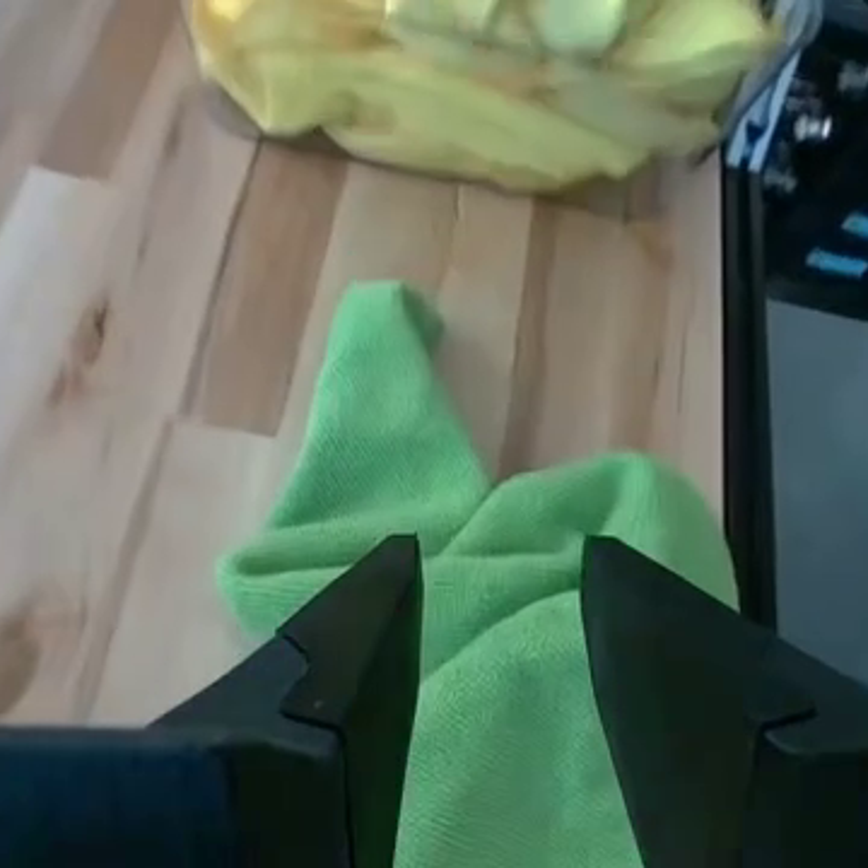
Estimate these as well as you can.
L/R of the green cloth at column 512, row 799 w.r.t. gripper = right
Wrist camera up/down from the tool axis toward the yellow microfiber towel at column 522, row 95 = up
the yellow microfiber towel at column 522, row 95 lateral displacement from the jaws (centimeters) = right 2
estimated depth of the yellow microfiber towel at column 522, row 95 (centimeters) = 32
the green cloth ahead of fingertips along the approach axis (centimeters) = 9
Gripper-view vertical move to the green cloth = down
